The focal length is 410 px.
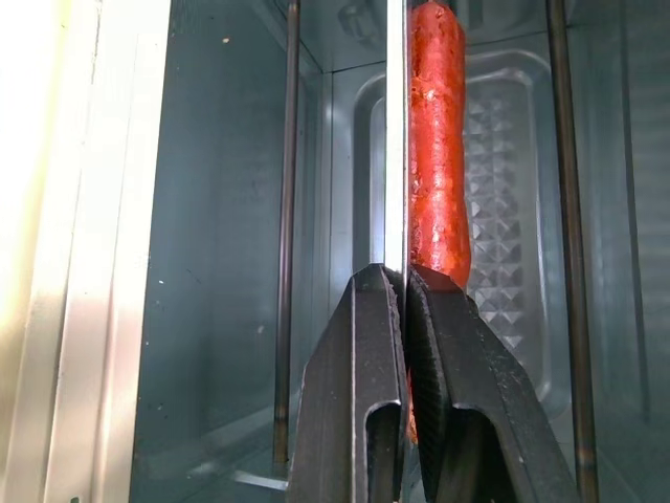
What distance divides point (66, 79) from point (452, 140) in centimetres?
11.5

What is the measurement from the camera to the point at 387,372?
62 millimetres

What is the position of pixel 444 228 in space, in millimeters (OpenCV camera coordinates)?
(28, -6, 104)

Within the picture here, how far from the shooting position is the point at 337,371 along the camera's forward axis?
0.209 ft

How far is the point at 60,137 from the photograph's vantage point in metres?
0.120

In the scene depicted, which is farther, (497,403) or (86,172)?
(86,172)

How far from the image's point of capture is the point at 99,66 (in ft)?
0.432

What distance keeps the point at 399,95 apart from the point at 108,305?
10.1 centimetres

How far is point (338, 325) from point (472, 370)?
23 mm

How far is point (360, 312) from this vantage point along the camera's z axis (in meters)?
0.073

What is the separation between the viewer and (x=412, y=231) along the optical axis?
105 millimetres

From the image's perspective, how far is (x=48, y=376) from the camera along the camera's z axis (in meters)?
0.110

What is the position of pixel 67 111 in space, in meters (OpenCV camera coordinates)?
(-0.078, -0.042, 0.122)

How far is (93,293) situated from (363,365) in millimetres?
93

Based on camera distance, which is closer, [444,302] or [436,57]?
[444,302]

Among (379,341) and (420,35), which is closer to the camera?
(379,341)

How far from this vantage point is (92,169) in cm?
12.4

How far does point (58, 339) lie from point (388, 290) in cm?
9.2

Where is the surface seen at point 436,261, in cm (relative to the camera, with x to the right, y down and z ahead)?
(2.6, 0.2, 10.2)

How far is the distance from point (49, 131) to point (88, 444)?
0.297 ft

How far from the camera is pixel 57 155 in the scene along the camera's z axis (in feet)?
0.390
